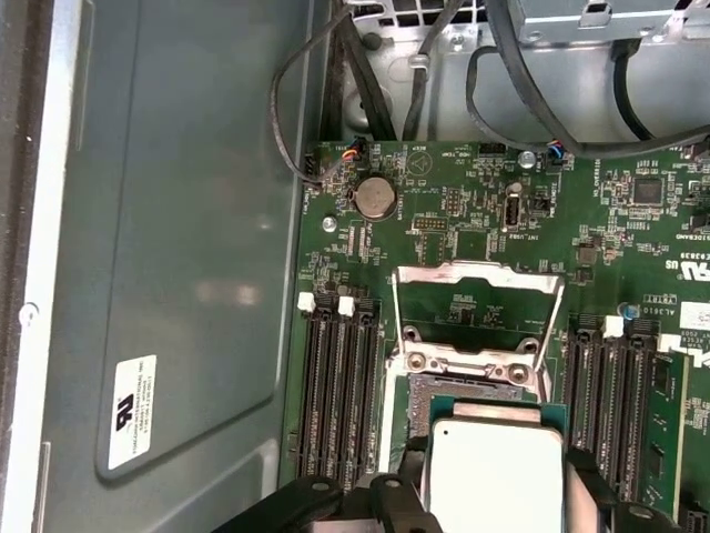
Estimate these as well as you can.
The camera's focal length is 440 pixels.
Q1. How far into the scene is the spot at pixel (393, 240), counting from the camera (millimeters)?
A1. Close to 217 millimeters.

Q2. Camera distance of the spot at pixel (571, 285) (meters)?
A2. It's about 0.197 meters away.

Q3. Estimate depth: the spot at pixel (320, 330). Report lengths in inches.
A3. The camera is 8.6 inches from the spot at pixel (320, 330).

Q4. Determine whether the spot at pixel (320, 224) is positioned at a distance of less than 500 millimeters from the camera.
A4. yep

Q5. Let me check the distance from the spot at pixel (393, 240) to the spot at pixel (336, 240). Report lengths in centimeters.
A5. roughly 2.9 centimeters

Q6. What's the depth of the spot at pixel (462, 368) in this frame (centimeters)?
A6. Estimated at 20.1 centimeters.

